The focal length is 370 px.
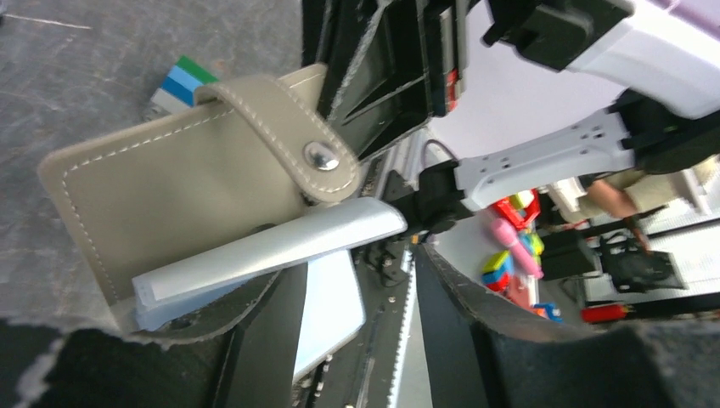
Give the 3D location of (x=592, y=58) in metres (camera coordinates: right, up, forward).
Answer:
(0.168, 0.110, 0.272)

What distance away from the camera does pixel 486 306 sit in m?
0.085

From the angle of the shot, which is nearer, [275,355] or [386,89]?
[275,355]

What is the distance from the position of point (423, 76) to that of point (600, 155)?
1.068ft

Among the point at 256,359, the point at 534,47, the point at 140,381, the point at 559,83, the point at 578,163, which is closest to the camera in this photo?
the point at 140,381

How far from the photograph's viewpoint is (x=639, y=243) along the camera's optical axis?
10.110ft

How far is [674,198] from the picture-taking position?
131.1cm

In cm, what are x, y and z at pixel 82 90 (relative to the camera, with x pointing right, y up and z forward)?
(-26.6, 10.8, 34.2)

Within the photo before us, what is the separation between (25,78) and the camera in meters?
0.313

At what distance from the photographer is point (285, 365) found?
0.103m

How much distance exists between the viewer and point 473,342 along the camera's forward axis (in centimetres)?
7.0

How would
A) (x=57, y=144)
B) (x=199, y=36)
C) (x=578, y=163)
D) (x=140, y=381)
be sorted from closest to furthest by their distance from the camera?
(x=140, y=381), (x=57, y=144), (x=578, y=163), (x=199, y=36)

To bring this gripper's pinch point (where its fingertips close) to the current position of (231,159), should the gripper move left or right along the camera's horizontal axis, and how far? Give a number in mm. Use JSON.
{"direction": "left", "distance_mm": 42}

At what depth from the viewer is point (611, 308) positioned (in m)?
3.432

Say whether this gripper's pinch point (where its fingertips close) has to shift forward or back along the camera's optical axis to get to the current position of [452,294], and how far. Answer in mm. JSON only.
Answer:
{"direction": "back", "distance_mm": 57}

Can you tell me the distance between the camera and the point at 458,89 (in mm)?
191

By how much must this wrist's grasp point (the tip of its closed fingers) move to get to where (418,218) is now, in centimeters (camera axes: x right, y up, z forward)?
(8.0, 0.0, 40.3)

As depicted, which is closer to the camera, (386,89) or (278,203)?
(278,203)

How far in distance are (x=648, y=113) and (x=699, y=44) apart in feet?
0.357

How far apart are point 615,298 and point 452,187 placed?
3894 millimetres

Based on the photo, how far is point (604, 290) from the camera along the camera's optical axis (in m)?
3.583

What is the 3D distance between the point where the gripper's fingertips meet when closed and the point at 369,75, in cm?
8.0

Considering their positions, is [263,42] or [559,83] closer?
[263,42]

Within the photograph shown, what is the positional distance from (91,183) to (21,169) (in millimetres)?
274

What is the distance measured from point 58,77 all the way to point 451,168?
44.3 cm

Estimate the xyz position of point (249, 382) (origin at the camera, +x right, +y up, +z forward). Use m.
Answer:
(-0.023, -0.035, 0.072)
